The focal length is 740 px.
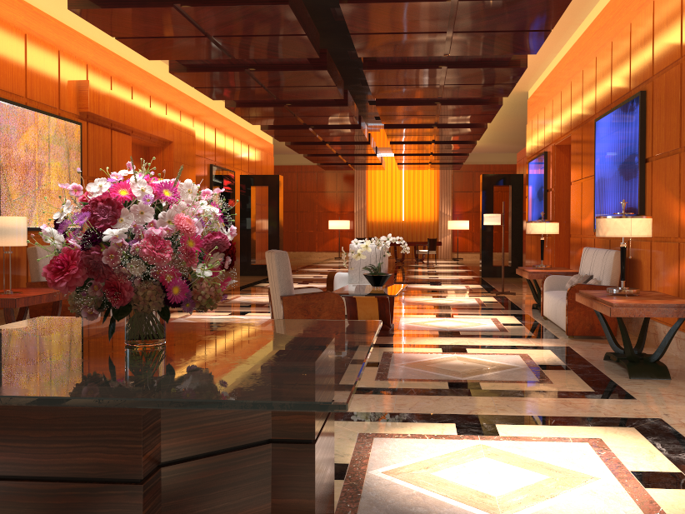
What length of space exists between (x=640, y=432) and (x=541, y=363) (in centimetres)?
217

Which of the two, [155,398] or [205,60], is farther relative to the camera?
[205,60]

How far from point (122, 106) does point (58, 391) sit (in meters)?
9.95

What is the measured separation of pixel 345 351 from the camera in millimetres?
2472

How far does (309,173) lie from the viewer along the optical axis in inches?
1171

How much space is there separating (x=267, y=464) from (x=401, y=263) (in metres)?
22.8

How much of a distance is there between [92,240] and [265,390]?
874 mm

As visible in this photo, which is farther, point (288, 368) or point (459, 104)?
point (459, 104)

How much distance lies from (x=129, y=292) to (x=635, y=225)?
15.4ft

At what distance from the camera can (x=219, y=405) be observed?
1.78m

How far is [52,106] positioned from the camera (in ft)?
30.7

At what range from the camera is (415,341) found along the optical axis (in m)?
7.59

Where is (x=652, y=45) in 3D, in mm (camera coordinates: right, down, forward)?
(3086, -2110, 7240)

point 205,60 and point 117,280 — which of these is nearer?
point 117,280

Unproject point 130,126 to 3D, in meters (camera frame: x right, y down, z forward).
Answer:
(-3.26, -2.02, 11.45)

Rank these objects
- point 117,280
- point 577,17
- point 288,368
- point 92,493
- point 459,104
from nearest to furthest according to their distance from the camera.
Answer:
point 92,493 → point 288,368 → point 117,280 → point 577,17 → point 459,104

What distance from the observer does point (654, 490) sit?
3.25m

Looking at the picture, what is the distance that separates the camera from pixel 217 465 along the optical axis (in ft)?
7.26

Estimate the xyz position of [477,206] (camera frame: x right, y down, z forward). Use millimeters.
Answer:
(5365, -2014, 29065)

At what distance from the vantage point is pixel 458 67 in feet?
31.7

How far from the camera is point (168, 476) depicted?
211 cm

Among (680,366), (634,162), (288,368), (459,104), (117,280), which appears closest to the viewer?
(288,368)

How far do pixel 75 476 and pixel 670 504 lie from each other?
2.40 m
